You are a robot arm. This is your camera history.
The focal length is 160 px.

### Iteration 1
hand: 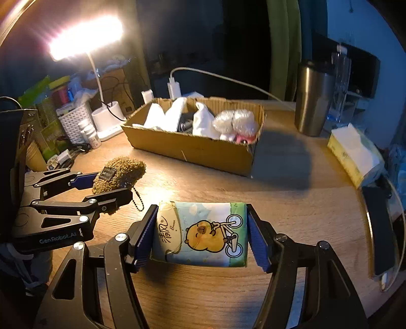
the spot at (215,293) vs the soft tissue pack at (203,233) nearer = soft tissue pack at (203,233)

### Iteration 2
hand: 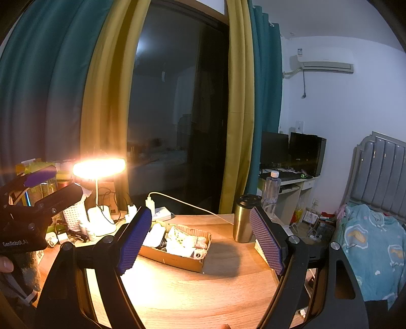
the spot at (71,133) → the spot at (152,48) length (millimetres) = 766
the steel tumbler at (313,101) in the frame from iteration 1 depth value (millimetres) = 232
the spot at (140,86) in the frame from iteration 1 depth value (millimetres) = 511
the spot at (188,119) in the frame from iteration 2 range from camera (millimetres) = 1094
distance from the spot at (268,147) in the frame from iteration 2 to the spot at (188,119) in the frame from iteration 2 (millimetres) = 878
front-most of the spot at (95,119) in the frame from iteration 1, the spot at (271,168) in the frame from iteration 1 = spot at (271,168) in the frame from iteration 1
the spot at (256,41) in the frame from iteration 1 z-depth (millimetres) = 614
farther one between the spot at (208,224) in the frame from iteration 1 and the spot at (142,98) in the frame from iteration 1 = spot at (142,98) in the frame from iteration 1
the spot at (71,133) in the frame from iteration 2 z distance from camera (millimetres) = 577
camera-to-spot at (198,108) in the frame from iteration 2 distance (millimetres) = 1112
